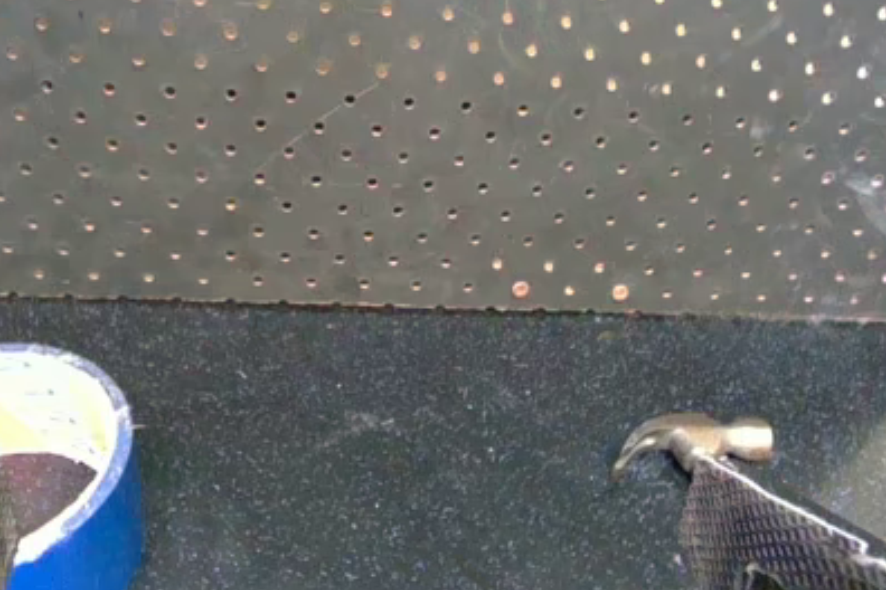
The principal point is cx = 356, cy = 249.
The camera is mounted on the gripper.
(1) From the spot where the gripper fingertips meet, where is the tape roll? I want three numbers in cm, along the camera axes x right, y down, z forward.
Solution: (-11.8, 2.5, 15.2)
